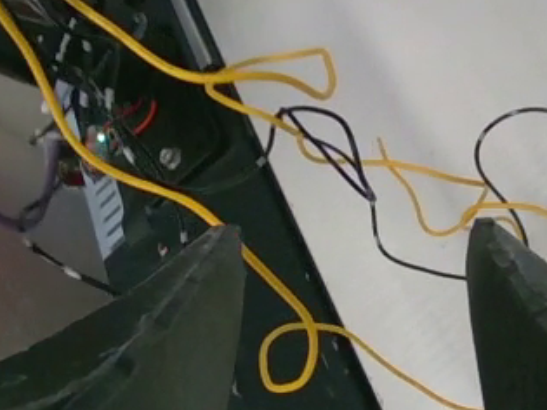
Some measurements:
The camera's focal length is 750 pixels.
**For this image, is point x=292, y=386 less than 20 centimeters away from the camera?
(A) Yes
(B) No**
B

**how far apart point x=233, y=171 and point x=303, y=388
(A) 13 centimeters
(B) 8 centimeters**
A

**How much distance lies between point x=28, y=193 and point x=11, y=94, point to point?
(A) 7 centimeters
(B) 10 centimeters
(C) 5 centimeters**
B

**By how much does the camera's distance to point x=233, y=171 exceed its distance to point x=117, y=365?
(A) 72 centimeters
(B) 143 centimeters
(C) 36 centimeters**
C

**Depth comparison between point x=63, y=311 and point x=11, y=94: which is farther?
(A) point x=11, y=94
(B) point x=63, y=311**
A

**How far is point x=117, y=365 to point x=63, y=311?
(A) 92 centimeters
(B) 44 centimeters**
B

